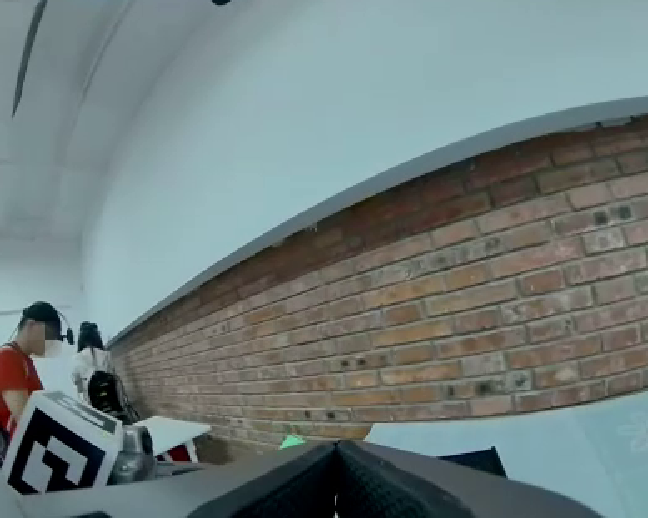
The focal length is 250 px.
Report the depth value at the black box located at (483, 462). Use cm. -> 26.8
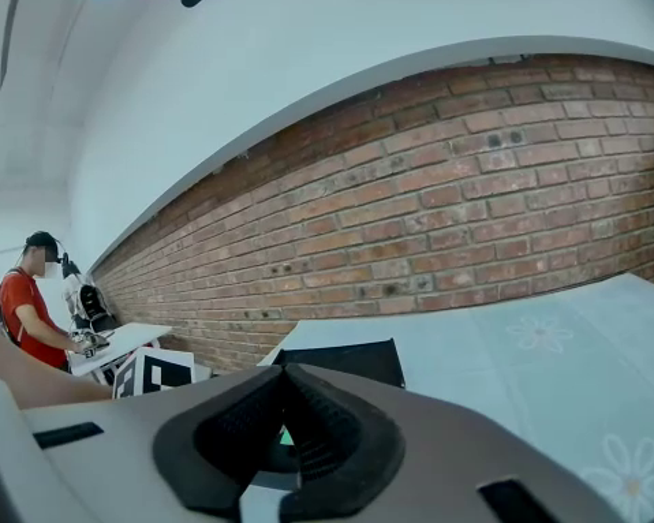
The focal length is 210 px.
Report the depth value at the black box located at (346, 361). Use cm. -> 36.4
